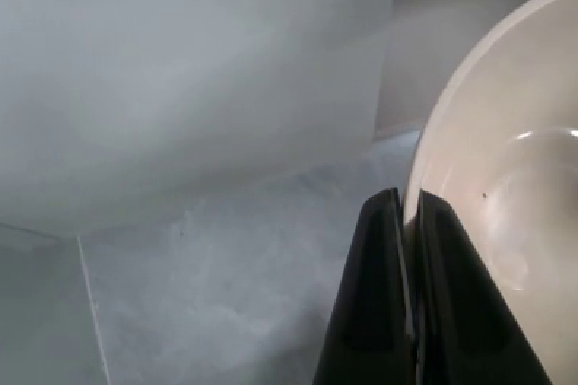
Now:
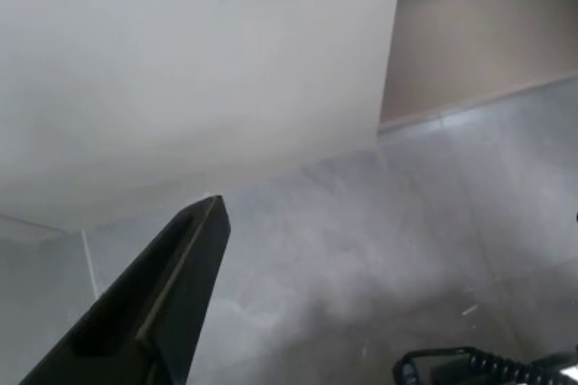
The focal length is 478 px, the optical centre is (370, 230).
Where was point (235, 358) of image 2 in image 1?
[231, 364]
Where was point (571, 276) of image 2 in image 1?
hidden
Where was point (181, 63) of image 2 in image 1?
[180, 73]
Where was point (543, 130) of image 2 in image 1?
hidden
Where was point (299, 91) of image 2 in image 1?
[295, 100]
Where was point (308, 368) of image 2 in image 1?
[304, 373]
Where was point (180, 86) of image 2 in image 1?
[178, 96]
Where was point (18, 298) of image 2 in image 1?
[14, 304]
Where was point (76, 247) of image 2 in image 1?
[72, 253]
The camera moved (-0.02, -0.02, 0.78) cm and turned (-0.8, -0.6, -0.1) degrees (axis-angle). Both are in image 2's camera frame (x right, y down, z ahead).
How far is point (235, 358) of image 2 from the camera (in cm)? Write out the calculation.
Match in image 1: (231, 364)
Lens distortion: small
Corrected for the turn = (231, 364) rotated by (0.8, 0.6, 0.1) degrees = (237, 356)
Shift in x = 237 − 235 = 2 px, too small to triangulate
Estimated depth ≈ 66.6 cm
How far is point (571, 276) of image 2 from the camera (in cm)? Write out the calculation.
Match in image 1: hidden, so can't triangulate
Estimated depth ≈ 70.9 cm
